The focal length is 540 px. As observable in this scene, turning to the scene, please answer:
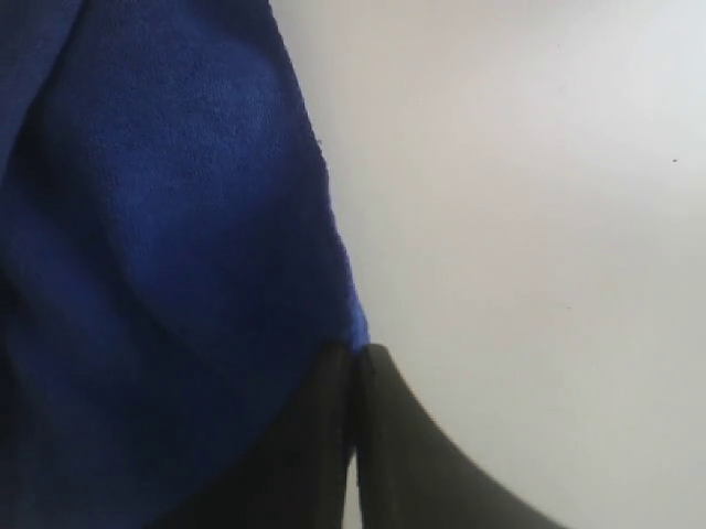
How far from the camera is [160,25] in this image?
0.542 feet

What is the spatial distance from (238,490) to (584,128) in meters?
0.253

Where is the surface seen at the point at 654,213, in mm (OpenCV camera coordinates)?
(153, -15, 277)

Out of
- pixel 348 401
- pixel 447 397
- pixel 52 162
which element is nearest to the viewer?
pixel 348 401

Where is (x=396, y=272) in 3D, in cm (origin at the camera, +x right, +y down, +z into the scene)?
(2.0, 1.3, 23.8)

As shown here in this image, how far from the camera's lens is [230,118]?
0.165 meters

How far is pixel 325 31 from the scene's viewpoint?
0.231 m

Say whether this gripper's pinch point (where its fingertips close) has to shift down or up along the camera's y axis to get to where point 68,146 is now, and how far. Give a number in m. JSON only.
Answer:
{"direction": "up", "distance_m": 0.060}

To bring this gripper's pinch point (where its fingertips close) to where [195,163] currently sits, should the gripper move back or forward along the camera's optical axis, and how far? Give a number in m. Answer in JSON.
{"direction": "forward", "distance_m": 0.043}

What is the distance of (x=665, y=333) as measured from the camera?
277 mm

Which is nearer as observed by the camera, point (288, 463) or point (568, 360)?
point (288, 463)

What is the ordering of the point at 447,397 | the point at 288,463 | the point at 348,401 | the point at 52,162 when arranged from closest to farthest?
the point at 288,463
the point at 348,401
the point at 52,162
the point at 447,397

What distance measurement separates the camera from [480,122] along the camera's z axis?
0.251m

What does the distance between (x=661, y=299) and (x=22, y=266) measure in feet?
0.913

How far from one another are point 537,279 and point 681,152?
0.351ft

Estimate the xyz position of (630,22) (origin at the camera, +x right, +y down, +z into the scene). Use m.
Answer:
(0.140, -0.111, 0.277)

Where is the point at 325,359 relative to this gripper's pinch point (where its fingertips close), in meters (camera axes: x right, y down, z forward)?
(-0.005, -0.009, -0.015)

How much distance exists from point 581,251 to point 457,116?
0.296 feet

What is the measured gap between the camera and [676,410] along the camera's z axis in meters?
0.278

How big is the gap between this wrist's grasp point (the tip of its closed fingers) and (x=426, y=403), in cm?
13.1

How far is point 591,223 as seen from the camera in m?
0.267

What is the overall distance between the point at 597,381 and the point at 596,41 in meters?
0.167

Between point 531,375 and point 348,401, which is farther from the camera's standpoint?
point 531,375

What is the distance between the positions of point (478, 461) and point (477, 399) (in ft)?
0.090

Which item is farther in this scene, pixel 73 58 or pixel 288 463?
pixel 73 58

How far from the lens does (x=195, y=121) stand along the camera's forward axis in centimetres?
16.4

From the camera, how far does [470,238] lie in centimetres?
24.8
